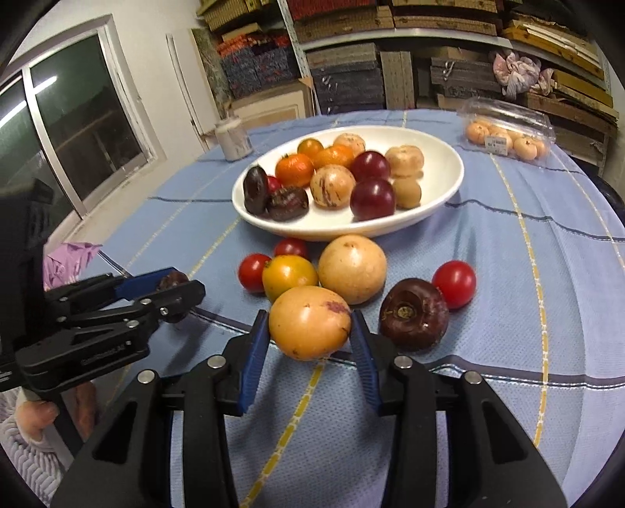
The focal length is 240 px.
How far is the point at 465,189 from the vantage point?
0.216 metres

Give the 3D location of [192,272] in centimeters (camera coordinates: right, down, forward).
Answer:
(-12.0, 1.6, 22.8)

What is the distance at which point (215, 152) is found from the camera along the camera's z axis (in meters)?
0.553

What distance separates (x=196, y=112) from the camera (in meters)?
1.224

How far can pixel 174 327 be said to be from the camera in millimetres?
181

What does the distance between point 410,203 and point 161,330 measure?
0.828ft

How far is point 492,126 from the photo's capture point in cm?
27.3

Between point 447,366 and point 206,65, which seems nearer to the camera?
point 447,366

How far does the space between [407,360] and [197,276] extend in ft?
0.681

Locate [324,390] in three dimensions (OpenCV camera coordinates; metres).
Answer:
(0.009, 0.076, 0.123)

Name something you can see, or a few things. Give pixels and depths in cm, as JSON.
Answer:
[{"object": "yellow-orange tomato", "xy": [289, 276], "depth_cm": 14.8}, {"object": "sunken stem pit", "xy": [414, 315], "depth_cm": 11.8}, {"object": "small purple blemish", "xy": [336, 306], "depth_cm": 11.7}]

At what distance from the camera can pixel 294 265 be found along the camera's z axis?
151 mm

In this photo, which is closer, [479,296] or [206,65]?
[479,296]

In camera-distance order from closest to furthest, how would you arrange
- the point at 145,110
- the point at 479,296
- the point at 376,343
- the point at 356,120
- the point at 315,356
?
the point at 376,343, the point at 315,356, the point at 479,296, the point at 356,120, the point at 145,110

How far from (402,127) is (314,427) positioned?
1.611ft

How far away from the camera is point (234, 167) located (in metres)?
0.436

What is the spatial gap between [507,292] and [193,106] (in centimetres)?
170.5

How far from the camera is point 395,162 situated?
0.228 m
